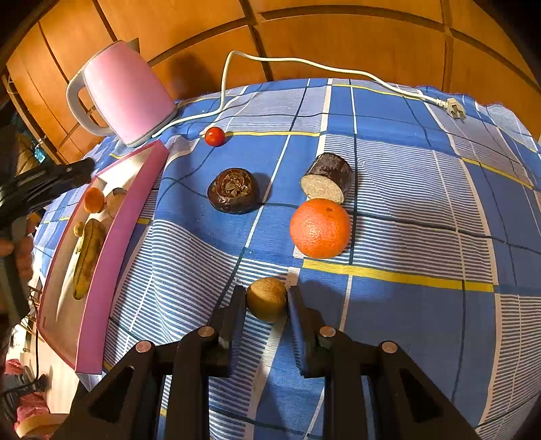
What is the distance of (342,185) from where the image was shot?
136 mm

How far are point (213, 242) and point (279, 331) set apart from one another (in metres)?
0.086

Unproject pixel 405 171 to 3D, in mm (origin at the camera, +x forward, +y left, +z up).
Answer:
(158, -132, 62)

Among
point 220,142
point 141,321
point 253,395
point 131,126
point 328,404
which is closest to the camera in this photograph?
point 328,404

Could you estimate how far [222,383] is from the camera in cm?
8.9

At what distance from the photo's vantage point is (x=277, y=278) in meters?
0.137

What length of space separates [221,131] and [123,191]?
0.468ft

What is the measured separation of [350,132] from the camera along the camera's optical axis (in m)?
0.200

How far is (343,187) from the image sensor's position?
137 mm

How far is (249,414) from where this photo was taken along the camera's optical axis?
0.269ft

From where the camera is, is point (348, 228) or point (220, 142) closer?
point (348, 228)

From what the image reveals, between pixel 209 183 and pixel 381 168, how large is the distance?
17.2cm

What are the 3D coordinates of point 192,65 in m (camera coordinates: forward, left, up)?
(0.345, 0.174, 0.406)

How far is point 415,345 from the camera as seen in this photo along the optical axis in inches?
3.52

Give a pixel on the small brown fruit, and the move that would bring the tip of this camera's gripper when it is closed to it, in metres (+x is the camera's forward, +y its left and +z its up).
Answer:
(266, 298), offset (-0.017, 0.001, 0.002)

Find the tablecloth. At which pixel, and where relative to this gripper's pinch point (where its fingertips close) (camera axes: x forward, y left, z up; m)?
[423,322], offset (-0.034, -0.097, -0.017)

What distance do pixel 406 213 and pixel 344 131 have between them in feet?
0.400

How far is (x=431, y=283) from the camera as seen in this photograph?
4.15 inches

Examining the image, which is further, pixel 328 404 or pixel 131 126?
pixel 131 126
